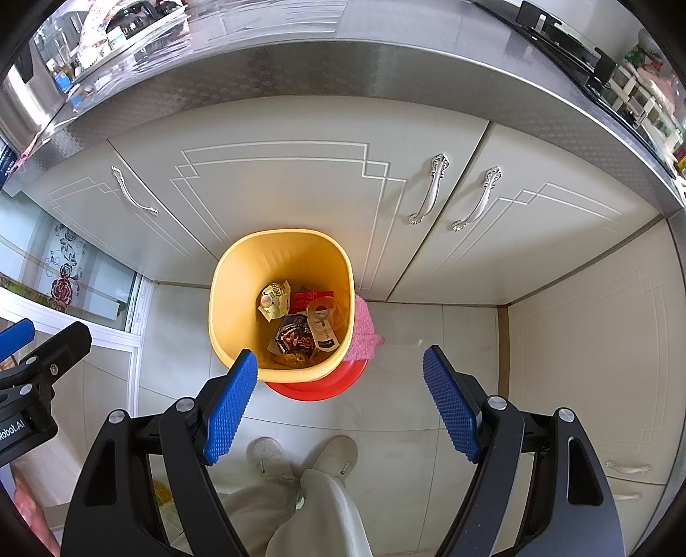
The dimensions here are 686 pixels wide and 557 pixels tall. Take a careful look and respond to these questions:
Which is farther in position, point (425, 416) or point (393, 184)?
point (425, 416)

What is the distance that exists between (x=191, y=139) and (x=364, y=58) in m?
0.202

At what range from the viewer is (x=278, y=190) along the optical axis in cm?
32.0

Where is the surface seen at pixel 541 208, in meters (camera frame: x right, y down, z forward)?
(0.278, -0.103, 0.281)

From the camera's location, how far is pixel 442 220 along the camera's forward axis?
1.151ft

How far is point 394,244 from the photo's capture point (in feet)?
1.453

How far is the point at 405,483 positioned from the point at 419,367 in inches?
16.42

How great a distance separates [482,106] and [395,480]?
0.953m

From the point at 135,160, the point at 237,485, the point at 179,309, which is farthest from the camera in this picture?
the point at 179,309

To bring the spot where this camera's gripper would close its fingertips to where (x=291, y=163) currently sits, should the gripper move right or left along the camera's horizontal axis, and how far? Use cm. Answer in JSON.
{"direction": "left", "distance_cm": 5.7}

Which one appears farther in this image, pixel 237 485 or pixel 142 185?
pixel 237 485

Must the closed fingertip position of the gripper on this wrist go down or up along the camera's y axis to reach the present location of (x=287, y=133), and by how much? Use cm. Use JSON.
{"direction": "up", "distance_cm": 18.2}

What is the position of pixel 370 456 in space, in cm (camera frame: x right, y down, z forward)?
(9.1, 55.9, 70.8)

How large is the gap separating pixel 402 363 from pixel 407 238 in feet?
1.706

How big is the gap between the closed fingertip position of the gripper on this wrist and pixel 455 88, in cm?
19.9

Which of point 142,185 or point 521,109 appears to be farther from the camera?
point 142,185

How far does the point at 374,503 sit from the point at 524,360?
26.66 inches

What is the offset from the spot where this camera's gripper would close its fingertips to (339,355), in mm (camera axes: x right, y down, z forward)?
(-5, 60, 207)

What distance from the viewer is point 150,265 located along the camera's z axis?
661 mm

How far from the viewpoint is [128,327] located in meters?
0.783

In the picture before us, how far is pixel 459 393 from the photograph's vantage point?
0.078 metres

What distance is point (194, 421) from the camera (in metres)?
0.066

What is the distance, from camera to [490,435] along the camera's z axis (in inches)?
2.37

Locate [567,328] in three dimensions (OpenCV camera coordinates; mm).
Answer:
(573, 118, 482)

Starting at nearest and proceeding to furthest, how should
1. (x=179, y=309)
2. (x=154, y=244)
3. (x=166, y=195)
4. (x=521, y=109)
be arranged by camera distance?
(x=521, y=109)
(x=166, y=195)
(x=154, y=244)
(x=179, y=309)

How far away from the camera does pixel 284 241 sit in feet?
1.386

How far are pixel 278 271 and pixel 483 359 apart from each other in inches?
29.31
